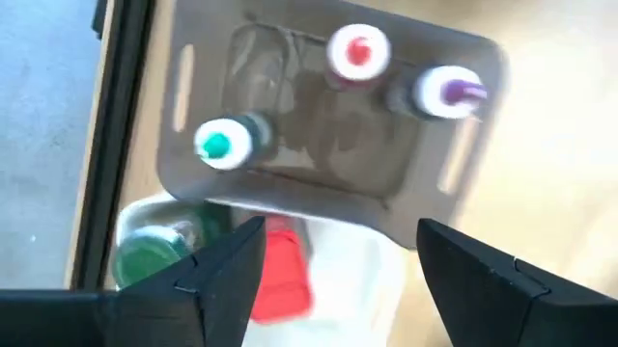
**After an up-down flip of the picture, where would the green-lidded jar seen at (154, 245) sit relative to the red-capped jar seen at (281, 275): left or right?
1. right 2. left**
2

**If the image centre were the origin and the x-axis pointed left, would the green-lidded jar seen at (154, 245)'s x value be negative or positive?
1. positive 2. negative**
1

